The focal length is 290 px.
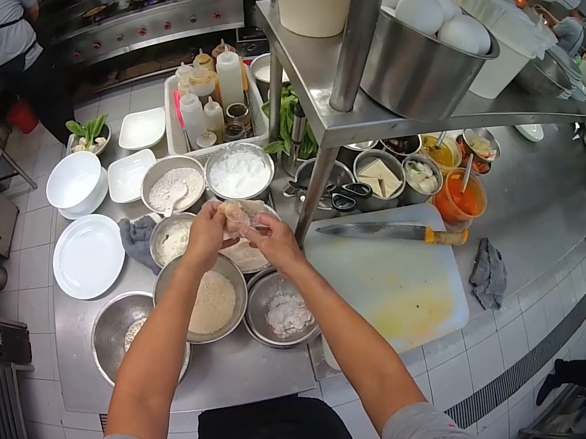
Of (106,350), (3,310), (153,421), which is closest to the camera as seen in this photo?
(153,421)

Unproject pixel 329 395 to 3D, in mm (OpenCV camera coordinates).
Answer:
(219, 896, 1302)

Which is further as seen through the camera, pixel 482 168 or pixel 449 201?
pixel 482 168

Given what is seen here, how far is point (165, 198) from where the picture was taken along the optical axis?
652 millimetres

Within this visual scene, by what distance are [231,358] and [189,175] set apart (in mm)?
452

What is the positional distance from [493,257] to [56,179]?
1.254 metres

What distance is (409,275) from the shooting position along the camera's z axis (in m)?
0.656

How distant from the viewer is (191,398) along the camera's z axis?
52.4cm

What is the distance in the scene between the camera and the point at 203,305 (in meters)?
0.533

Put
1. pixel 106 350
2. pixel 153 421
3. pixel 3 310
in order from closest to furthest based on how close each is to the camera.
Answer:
1. pixel 153 421
2. pixel 106 350
3. pixel 3 310

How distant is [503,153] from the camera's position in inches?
36.01

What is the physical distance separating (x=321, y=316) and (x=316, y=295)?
35mm

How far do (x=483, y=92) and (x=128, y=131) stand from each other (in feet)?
2.857

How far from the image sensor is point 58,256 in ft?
1.967

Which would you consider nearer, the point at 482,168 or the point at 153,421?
the point at 153,421

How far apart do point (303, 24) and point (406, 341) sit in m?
0.645

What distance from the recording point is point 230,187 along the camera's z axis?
70.2cm

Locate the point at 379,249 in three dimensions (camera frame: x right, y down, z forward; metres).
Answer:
(0.209, 0.072, 0.684)

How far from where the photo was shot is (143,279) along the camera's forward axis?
0.645m

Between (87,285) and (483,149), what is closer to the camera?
(87,285)

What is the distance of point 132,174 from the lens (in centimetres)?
71.2

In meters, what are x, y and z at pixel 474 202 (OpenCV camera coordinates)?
(0.538, -0.047, 0.741)

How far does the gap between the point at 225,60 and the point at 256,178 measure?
0.323 metres
